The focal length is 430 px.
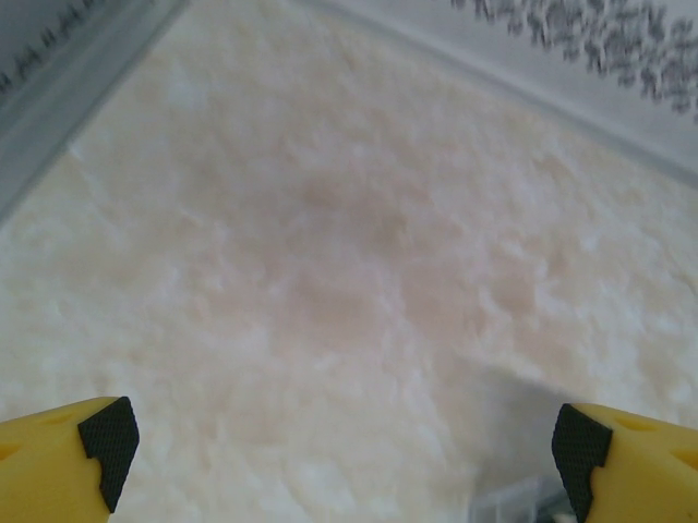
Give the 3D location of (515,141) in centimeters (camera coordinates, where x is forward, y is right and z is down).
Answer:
(40.2, 16.3, -11.7)

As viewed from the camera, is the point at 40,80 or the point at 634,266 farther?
the point at 634,266

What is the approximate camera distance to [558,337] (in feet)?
1.092

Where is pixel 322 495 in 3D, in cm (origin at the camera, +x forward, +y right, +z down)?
(25.6, -1.2, 13.8)

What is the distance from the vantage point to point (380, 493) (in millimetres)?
263

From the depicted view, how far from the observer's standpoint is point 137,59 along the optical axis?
34.9 cm

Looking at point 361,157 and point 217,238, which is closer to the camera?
point 217,238

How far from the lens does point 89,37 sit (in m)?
0.356

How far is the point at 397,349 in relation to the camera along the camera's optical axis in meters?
0.301

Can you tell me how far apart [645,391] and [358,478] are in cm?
23.9

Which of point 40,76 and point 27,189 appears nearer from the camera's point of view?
point 27,189

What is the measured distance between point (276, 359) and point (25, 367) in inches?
5.73

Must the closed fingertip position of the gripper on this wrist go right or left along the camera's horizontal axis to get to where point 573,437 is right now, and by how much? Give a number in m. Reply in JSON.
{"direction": "right", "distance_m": 0.047}

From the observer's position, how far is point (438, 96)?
1.318 ft

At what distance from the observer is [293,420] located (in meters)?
0.269

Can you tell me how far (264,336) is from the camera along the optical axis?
0.932 ft

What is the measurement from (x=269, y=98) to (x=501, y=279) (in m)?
0.241

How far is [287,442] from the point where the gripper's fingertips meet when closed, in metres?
0.188

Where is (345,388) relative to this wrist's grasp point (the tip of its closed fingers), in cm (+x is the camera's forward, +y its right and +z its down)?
(18.9, 0.1, 4.7)

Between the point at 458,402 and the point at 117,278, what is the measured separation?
0.798 ft

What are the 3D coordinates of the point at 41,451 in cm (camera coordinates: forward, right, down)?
(6.7, -4.8, 3.0)

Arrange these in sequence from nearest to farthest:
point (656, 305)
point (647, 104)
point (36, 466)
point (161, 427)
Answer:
point (36, 466)
point (161, 427)
point (656, 305)
point (647, 104)

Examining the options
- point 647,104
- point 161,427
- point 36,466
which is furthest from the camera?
point 647,104

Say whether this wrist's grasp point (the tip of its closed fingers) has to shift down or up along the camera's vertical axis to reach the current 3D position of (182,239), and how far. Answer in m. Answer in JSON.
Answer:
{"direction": "up", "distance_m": 0.052}

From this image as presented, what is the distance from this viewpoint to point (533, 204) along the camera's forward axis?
1.240ft

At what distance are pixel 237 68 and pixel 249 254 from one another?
173 mm

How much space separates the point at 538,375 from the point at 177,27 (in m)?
0.409
